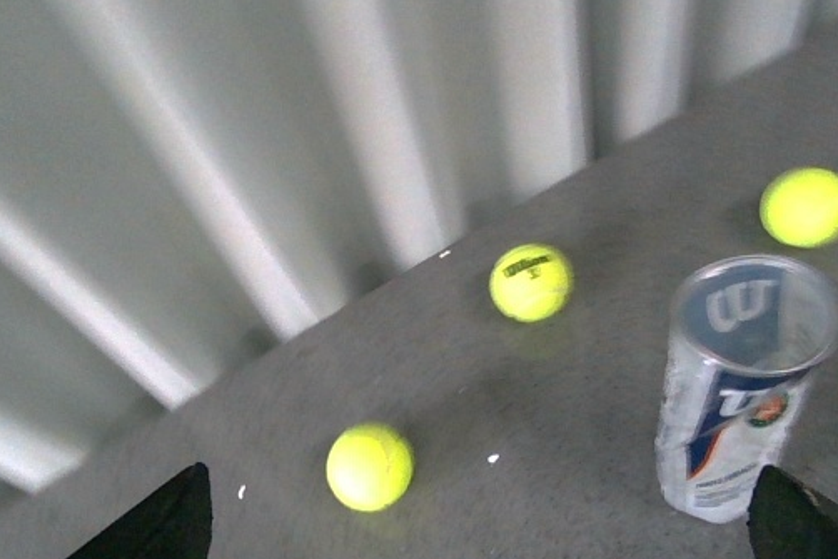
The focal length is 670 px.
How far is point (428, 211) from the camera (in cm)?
63.2
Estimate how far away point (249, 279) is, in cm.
60.6
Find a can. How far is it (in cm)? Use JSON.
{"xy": [755, 317], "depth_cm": 34.8}
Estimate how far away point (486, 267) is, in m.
0.677
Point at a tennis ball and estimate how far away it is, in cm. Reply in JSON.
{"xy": [810, 202], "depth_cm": 53.5}
